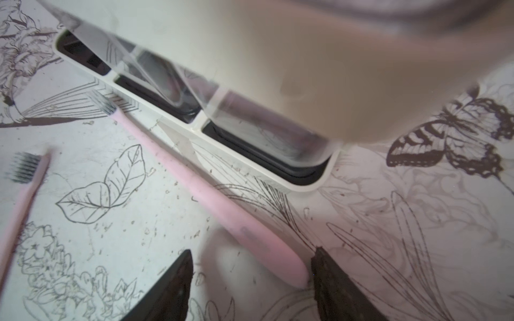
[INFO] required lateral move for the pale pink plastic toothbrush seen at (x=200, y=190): left
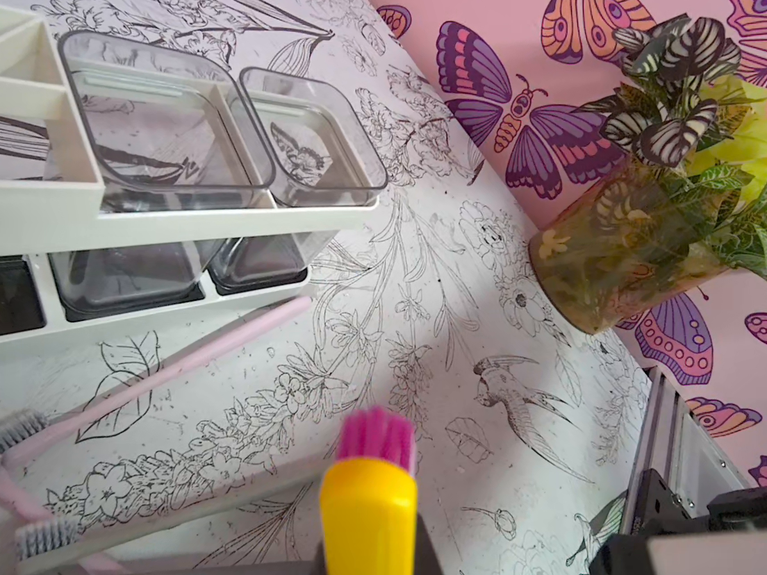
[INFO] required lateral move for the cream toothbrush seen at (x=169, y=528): left
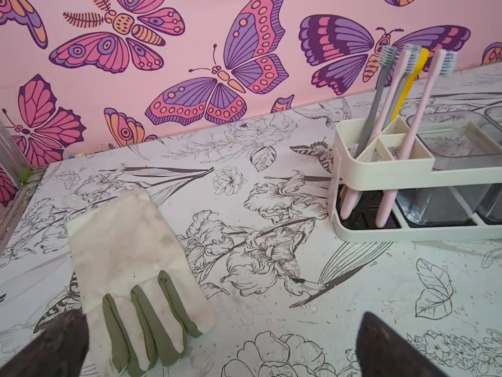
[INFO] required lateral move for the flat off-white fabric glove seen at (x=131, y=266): left
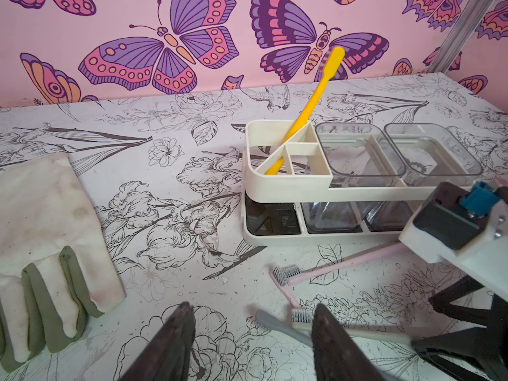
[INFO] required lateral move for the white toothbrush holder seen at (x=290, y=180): right
